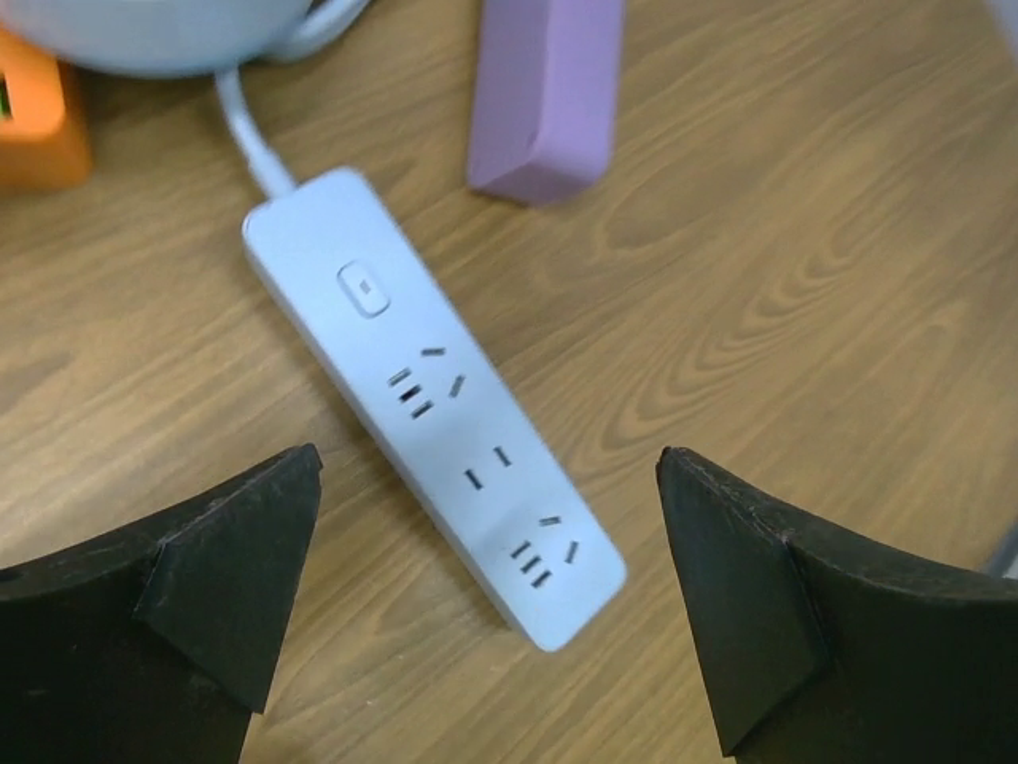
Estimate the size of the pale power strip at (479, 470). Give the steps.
True size ≈ 17.2 cm
Edges: (288, 190), (585, 625)
Size in pixels = sqrt((585 - 288)^2 + (625 - 190)^2) = 527 px
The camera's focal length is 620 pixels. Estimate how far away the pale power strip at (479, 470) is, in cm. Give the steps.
Depth = focal length * true size / size in pixels = 620 * 17.2 / 527 = 20.2 cm
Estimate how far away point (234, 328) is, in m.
0.21
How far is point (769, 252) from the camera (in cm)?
30.6
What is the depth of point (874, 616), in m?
0.06
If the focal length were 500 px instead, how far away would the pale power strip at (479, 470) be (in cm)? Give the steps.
Depth = focal length * true size / size in pixels = 500 * 17.2 / 527 = 16.3 cm
